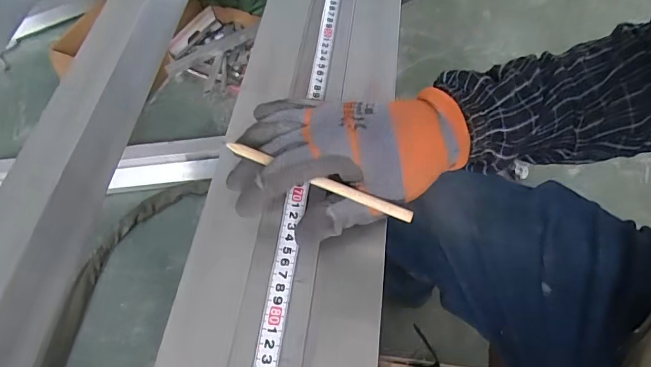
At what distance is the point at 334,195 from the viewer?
12.75 inches

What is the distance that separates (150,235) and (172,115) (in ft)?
1.115

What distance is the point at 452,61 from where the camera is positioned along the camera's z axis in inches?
54.10

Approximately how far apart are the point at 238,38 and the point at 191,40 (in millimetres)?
189

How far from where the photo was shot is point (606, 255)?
1.412 ft

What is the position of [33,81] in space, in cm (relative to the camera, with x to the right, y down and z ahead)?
(-87.7, -30.5, 132.9)

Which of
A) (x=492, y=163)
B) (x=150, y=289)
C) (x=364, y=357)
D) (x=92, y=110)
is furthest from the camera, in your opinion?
(x=92, y=110)

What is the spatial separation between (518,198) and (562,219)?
51 millimetres

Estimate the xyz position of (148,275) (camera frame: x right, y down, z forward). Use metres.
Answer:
(-0.423, 0.220, 1.060)

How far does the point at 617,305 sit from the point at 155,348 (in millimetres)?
849

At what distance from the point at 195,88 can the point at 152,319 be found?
662 mm

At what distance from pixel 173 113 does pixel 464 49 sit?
2.951 ft

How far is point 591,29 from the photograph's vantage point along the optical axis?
153.6 centimetres

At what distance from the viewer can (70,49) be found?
1225mm

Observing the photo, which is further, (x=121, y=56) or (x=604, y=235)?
(x=121, y=56)

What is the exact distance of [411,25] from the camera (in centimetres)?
136.0

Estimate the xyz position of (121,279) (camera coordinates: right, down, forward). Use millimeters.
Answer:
(-479, 225, 1037)

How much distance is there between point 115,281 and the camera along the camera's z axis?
3.383 feet

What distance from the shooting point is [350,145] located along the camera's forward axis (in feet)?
1.008

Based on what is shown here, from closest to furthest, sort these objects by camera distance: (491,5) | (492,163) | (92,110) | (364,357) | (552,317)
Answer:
(364,357), (492,163), (552,317), (92,110), (491,5)

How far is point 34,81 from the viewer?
4.353ft

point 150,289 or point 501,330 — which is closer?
point 501,330

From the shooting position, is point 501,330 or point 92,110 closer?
point 501,330
